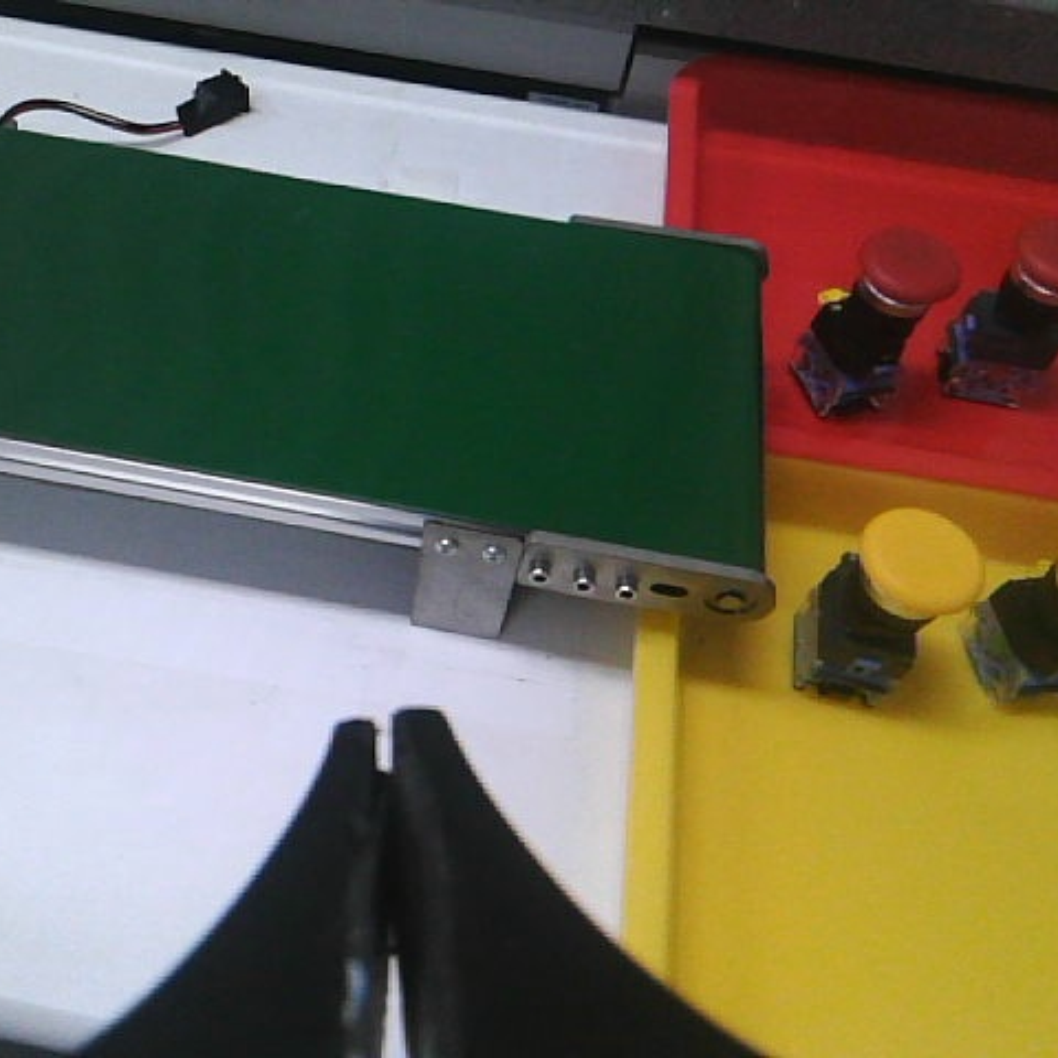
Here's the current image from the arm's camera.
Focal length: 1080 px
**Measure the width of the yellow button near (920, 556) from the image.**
36 mm

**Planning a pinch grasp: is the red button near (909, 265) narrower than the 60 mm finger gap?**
yes

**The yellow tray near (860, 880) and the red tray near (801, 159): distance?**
373 mm

